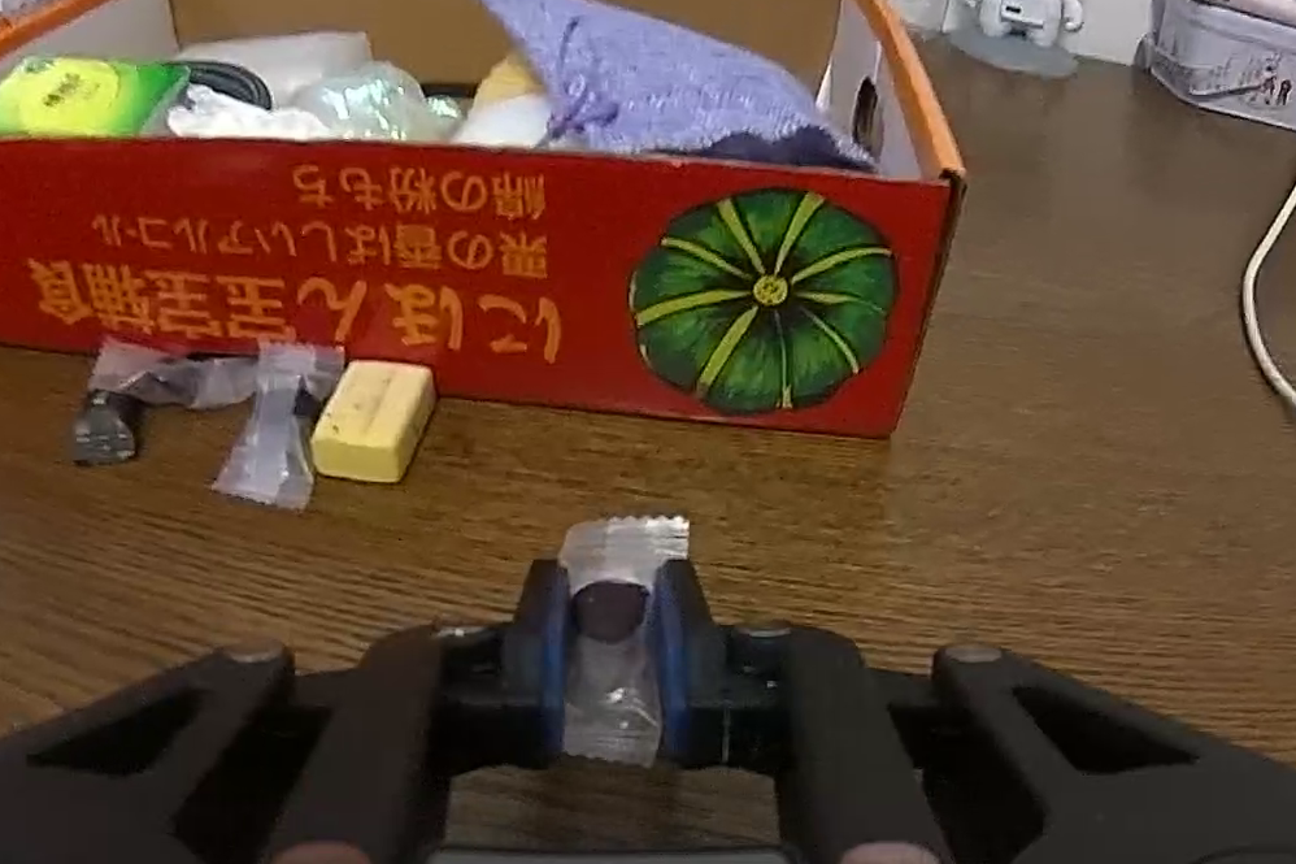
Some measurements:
Input: Which way would a fan aimed from the purple knitted pouch at the yellow eraser push the air, left or right as seen by the camera?
[A] right
[B] left
Output: B
Input: If one sentence says the yellow eraser is not left of centre and another says the yellow eraser is not right of centre, which sentence is correct, the first or the second?
[A] the second
[B] the first
Output: A
Input: From this camera angle, which side of the purple knitted pouch should you search to find the green tissue pack: right or left?
[A] left
[B] right
Output: A
Input: If each object's y is its pixel distance from the top edge of the image, which is farther from zero, the purple knitted pouch or the yellow eraser?
[A] the yellow eraser
[B] the purple knitted pouch
Output: A
Input: If I add a logo on one half, which half keeps it off the part of the red box at <400, 278>, left or right?
[A] left
[B] right
Output: B
Input: Reading the image from its top edge downward, does the yellow eraser come after the green tissue pack?
[A] no
[B] yes
Output: B
